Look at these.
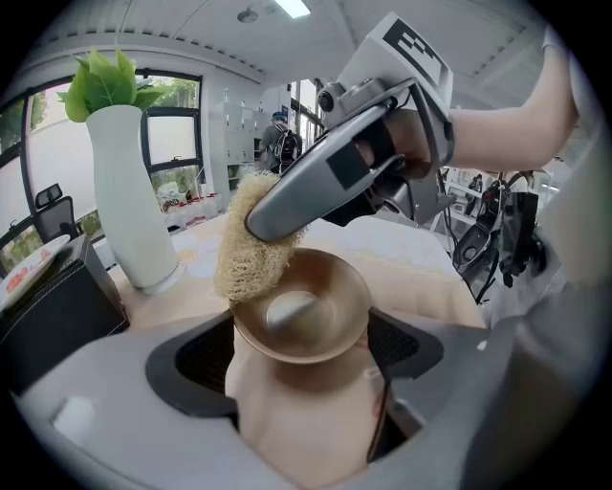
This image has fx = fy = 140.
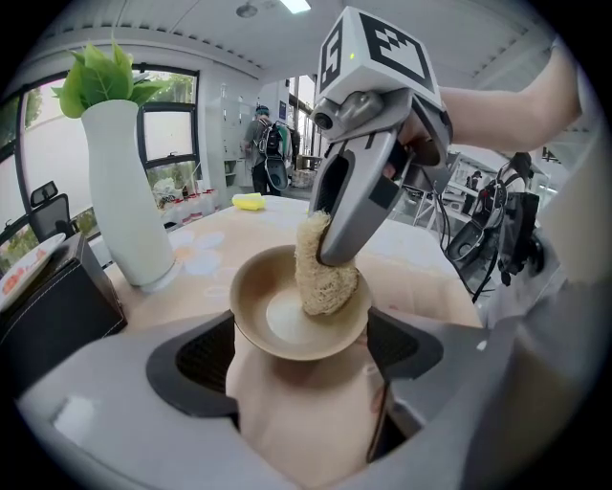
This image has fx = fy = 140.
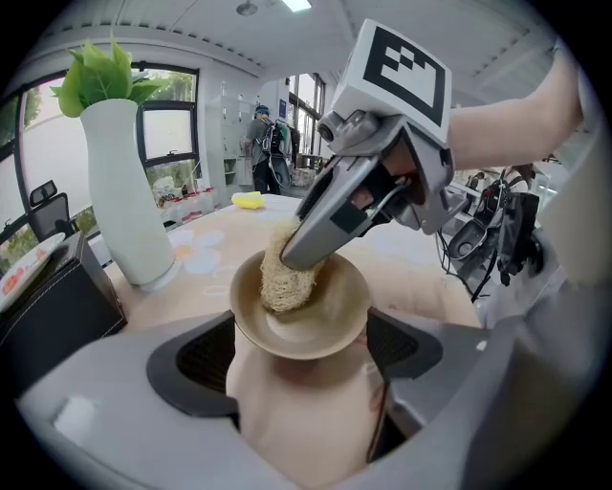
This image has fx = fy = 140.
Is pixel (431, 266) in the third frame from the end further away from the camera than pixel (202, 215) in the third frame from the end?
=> Nope.
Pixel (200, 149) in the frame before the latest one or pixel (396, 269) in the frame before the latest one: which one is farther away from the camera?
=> Pixel (200, 149) in the frame before the latest one.
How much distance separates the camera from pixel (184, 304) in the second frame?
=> Approximately 13.4 cm.
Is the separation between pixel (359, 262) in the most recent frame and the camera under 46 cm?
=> Yep.
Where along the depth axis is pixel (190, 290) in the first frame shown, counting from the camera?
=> Approximately 15.8 cm.
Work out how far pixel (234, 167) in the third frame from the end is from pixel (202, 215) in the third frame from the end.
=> Approximately 98.1 cm.
